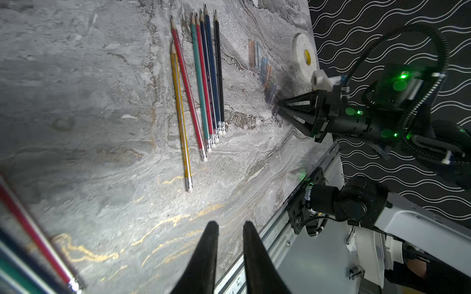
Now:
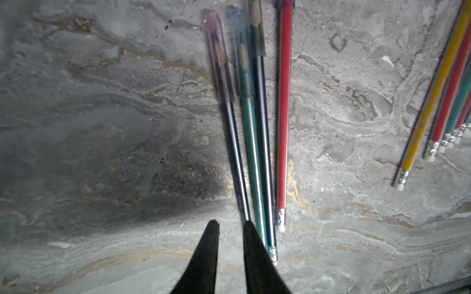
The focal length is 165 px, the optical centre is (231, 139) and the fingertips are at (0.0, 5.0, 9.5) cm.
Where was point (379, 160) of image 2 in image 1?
[166, 181]
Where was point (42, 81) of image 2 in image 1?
out of view
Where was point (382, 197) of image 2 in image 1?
[185, 202]
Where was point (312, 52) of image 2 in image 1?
[34, 143]
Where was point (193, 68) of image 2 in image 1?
out of view
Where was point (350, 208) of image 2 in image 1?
[159, 228]
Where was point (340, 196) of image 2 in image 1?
[143, 226]
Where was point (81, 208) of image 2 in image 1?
out of view
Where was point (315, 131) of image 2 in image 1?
[80, 197]
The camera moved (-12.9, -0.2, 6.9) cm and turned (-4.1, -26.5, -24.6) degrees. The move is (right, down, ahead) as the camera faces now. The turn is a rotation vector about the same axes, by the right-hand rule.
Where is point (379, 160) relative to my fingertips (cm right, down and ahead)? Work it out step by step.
Same point in image 1: (166, 181)
Lens distortion: small
Corrected for the turn = (166, 181) rotated by (4.1, 26.5, 24.6) degrees = (236, 153)
Shift in x = 236 − 379 = -143 px
Pixels from centre = 236 − 231 = 5 px
Depth = (focal length × move right − pixels from centre × move ahead) ÷ shift = (165 × (-12.9) − 5 × 6.9) ÷ (-143) = (-2128.5 − 34.5) ÷ (-143) = -2163 ÷ (-143) = 15.1 cm
Right of the camera = (x − centre x) × depth ÷ focal length = (379 − 231) × 15.1 ÷ 165 = 13.5 cm
Down from the camera = (y − centre y) × depth ÷ focal length = (160 − 139) × 15.1 ÷ 165 = 1.9 cm
From the fingertips = (right, down, depth) − fingertips = (13.5, 1.9, 15.1) − (0.0, 5.0, 9.5) = (13.5, -3.1, 5.6) cm
If I closed now, would that point be between the fingertips? no
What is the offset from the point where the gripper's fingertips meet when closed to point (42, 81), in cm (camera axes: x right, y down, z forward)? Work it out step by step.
Same point in image 1: out of view, so can't triangulate
Estimated depth ≈ 8.8 cm
Right of the camera ≈ -10.1 cm
Down from the camera ≈ -2.9 cm
From the fingertips = (right, down, depth) − fingertips = (-10.1, -2.9, 8.8) − (0.0, 5.0, 9.5) = (-10.1, -7.9, -0.7) cm
If I closed now, would that point be between the fingertips? no
